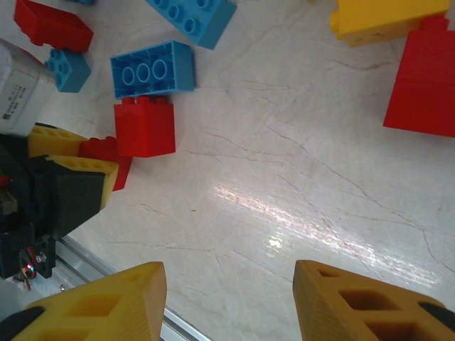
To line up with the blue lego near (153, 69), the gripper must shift left.
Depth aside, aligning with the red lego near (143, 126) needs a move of 5.8 cm to the left and 1.4 cm up.
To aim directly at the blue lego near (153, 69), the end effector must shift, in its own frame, up.
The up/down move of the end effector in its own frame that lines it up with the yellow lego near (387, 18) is 7.9 cm up.
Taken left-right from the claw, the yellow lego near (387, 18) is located 6.4 cm to the right.
